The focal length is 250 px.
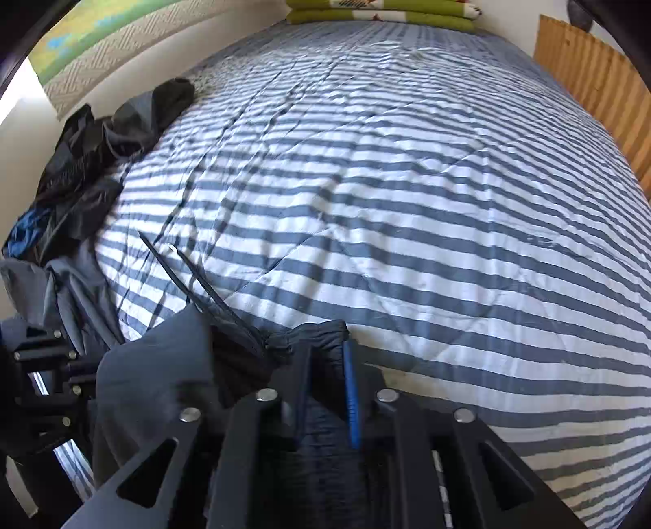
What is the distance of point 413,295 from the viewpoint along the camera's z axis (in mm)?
134

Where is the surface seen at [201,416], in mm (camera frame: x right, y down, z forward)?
(-39, 43, 64)

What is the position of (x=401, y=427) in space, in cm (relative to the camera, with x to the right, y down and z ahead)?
(2.2, 4.2, 6.2)

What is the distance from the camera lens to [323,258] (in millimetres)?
153

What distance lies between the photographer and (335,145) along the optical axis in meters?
0.19

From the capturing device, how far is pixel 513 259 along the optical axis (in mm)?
130

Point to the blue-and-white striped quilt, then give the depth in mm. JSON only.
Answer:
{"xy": [407, 183], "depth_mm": 165}

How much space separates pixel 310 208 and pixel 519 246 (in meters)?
0.15

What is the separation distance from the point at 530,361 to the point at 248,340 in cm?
16.9

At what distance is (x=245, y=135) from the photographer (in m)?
0.23

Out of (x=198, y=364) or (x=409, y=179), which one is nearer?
(x=198, y=364)

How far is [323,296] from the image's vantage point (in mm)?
143

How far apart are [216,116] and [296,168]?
20.2 cm

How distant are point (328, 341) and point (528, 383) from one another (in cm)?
12.3

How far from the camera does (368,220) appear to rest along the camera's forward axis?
6.22 inches

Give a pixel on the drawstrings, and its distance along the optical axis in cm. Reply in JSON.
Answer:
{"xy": [208, 289], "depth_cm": 15.9}

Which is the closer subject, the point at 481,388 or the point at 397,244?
the point at 481,388

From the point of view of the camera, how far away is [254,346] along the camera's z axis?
13.5cm
